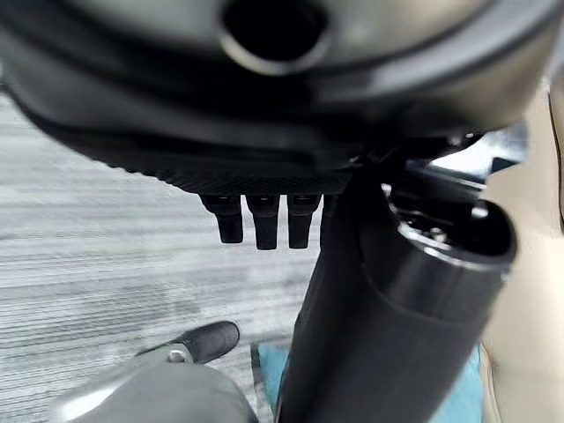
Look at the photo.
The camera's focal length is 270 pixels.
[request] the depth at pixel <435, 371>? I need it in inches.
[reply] 2.5 inches.
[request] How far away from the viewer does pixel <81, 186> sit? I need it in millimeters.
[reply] 579 millimeters.
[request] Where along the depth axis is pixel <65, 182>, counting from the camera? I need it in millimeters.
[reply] 572 millimeters.
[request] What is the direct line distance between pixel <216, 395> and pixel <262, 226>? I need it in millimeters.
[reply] 89 millimeters.
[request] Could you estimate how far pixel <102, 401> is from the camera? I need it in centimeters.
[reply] 12.9 centimeters.
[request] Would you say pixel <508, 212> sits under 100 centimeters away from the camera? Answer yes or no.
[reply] Yes.
